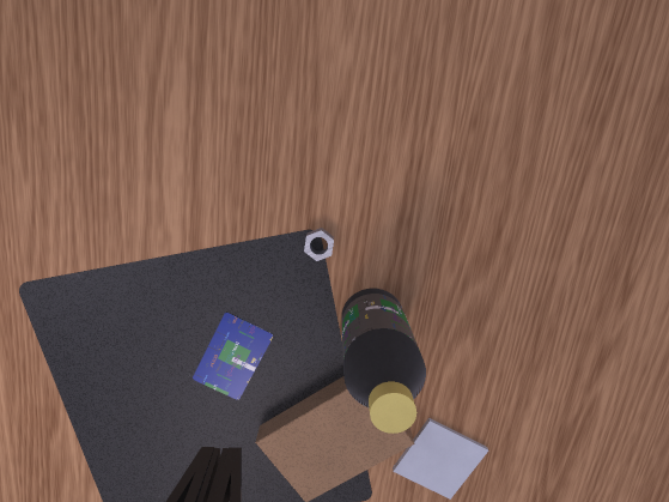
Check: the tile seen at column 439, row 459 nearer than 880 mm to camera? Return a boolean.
True
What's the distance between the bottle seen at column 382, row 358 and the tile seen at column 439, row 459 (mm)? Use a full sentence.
The estimated distance from the tile seen at column 439, row 459 to the bottle seen at column 382, row 358 is 231 mm.
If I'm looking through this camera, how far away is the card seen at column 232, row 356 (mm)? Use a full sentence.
The distance between the lens and the card seen at column 232, row 356 is 425 mm.
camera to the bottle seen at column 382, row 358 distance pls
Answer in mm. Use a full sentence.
The image puts the bottle seen at column 382, row 358 at a depth of 294 mm.
